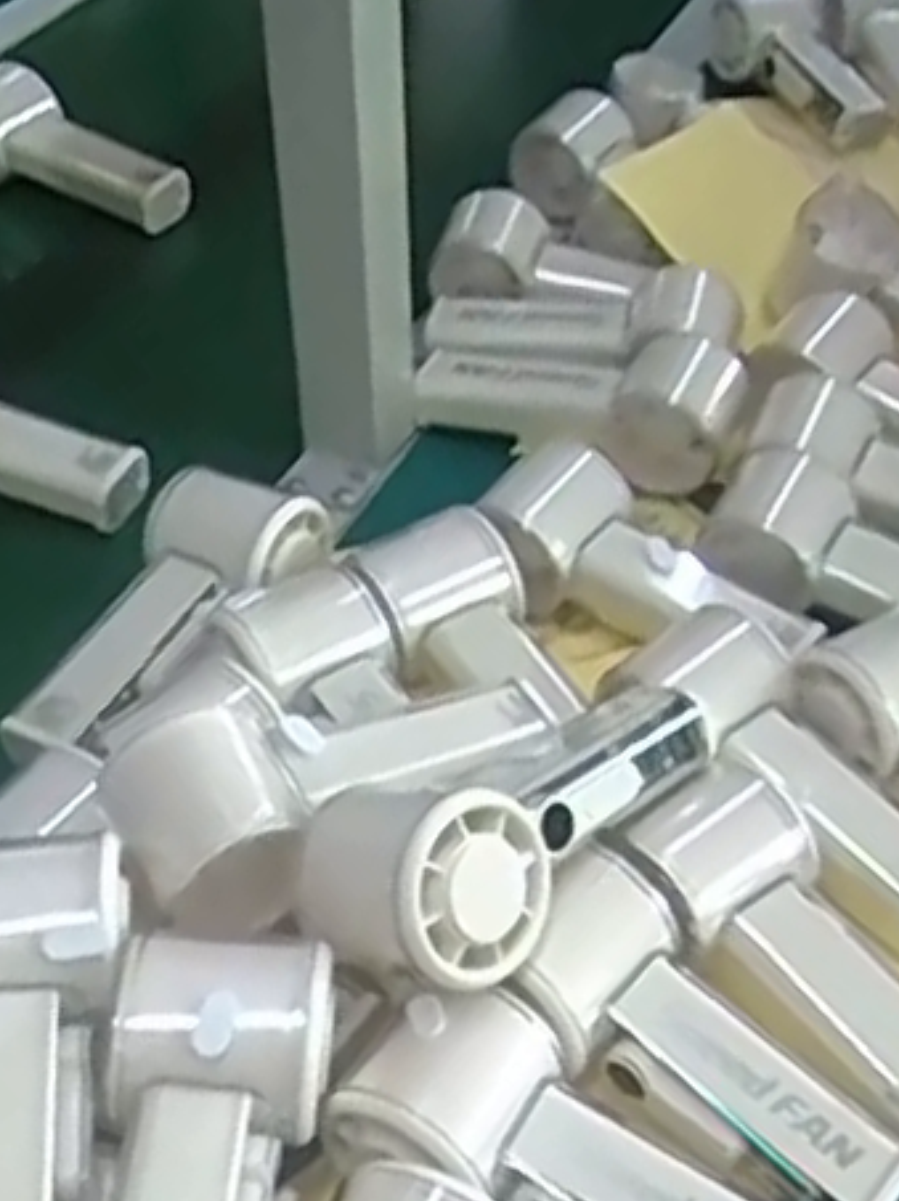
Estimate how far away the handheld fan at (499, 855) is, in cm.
51.3
